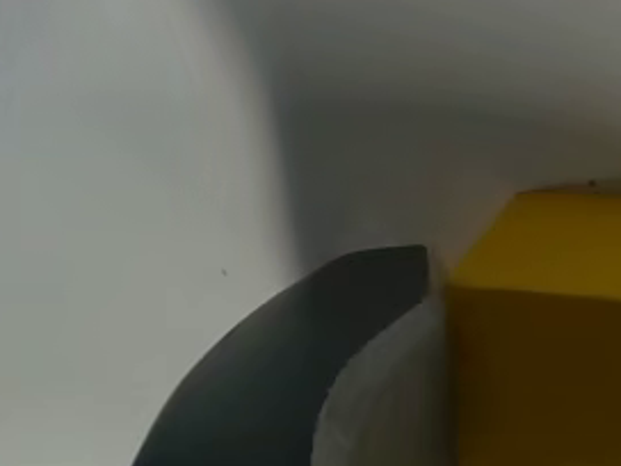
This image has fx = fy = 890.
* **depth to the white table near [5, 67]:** 17.8 cm.
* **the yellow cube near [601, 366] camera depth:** 10.4 cm.
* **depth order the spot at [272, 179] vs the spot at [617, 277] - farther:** The spot at [272, 179].
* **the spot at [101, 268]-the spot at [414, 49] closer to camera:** The spot at [414, 49].
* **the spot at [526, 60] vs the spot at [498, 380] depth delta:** 2.3 cm.
